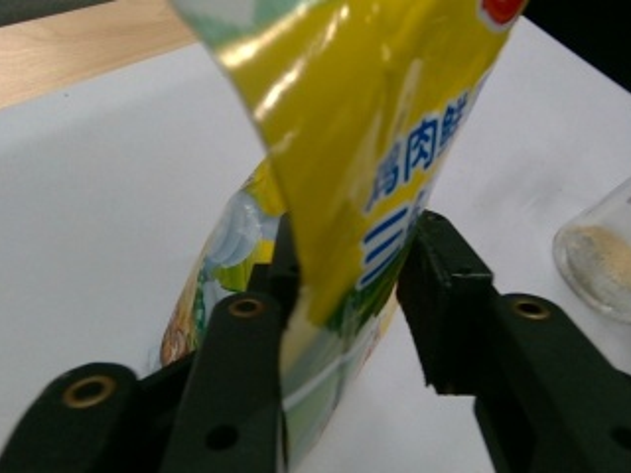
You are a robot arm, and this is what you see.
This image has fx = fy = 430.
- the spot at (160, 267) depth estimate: 205 mm
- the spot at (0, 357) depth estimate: 166 mm
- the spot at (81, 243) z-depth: 199 mm
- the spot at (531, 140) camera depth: 359 mm
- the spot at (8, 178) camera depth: 206 mm
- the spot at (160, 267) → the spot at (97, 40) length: 179 mm
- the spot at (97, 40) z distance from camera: 281 mm
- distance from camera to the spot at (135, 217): 214 mm
